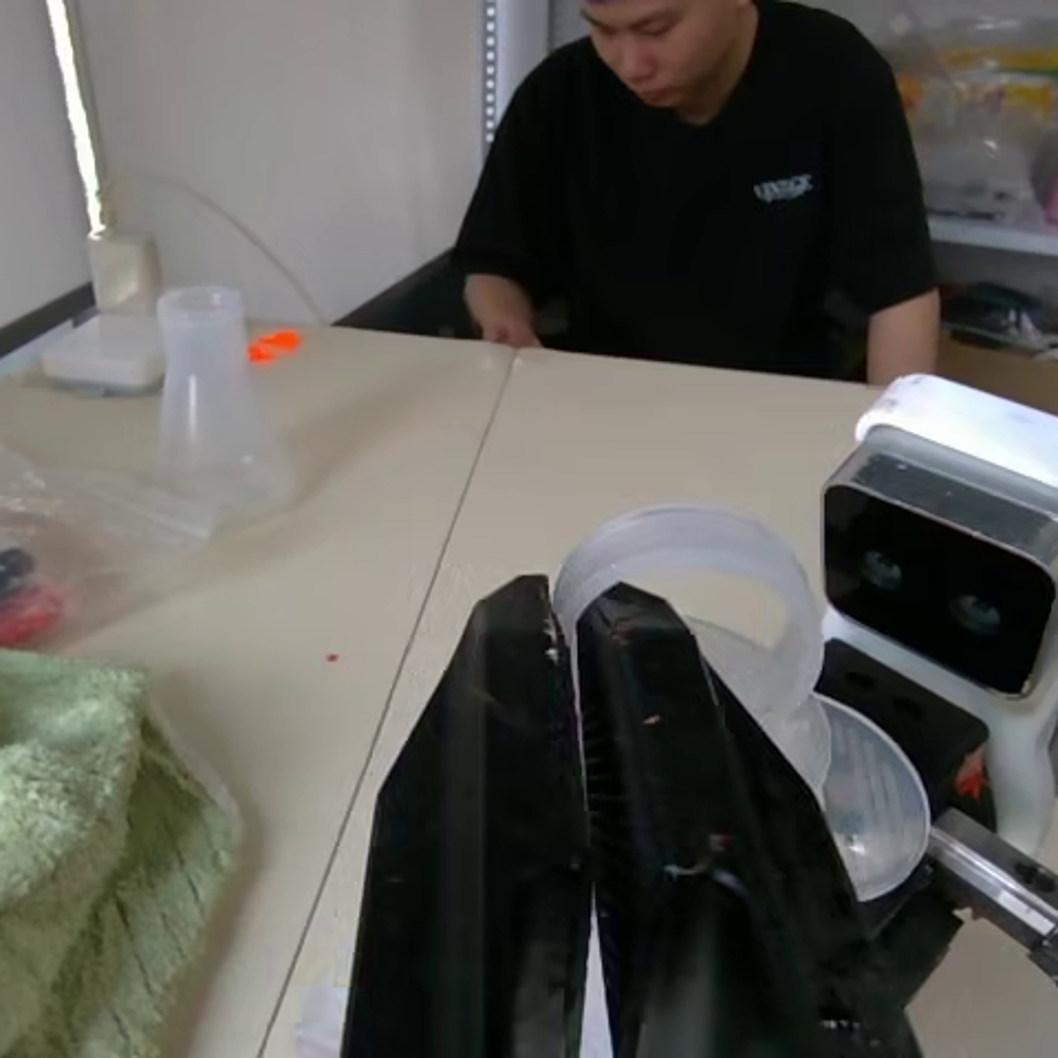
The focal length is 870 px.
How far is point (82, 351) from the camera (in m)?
0.67
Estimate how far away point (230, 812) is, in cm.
33.5
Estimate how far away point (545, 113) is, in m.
1.02
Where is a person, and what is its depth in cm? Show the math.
Location: (721, 177)
Edges: (489, 157), (923, 202)
Span in pixels = sqrt((923 - 489)**2 + (202 - 157)**2) = 436 px
Physical span ~ 50.3 cm
Distance from the camera = focal length * physical span / span in pixels = 870 * 50.3 / 436 = 100.4 cm
